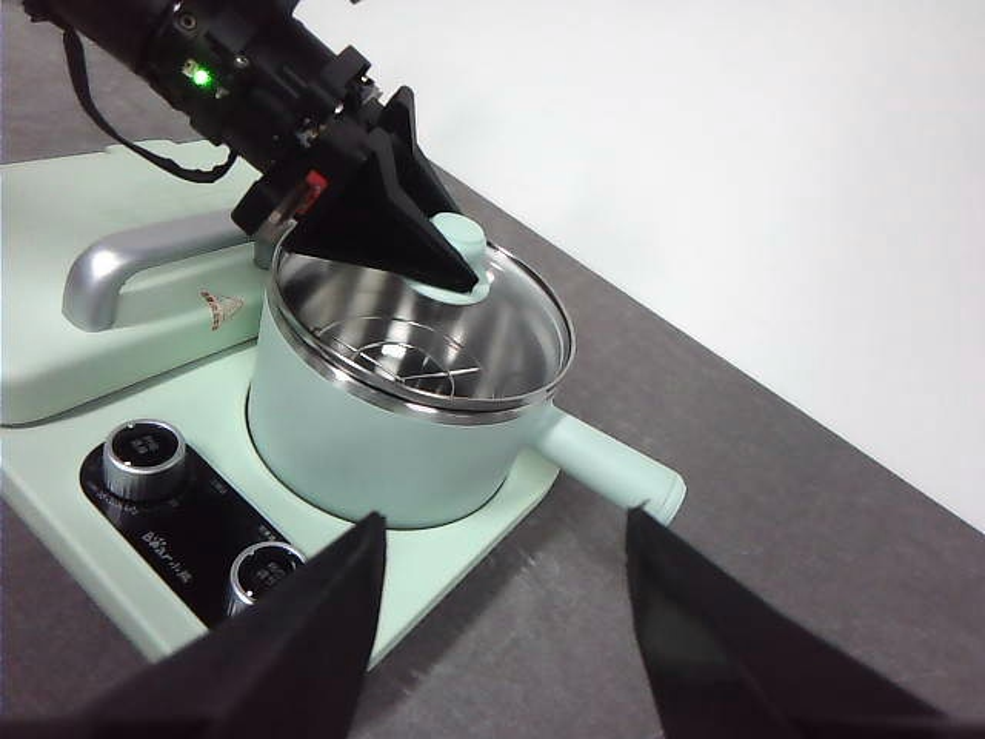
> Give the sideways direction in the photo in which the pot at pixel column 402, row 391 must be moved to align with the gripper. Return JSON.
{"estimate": "right"}
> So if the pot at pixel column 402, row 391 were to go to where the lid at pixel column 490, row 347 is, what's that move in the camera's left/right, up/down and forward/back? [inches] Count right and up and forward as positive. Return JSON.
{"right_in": 1.4, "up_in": 0.9, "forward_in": 4.2}
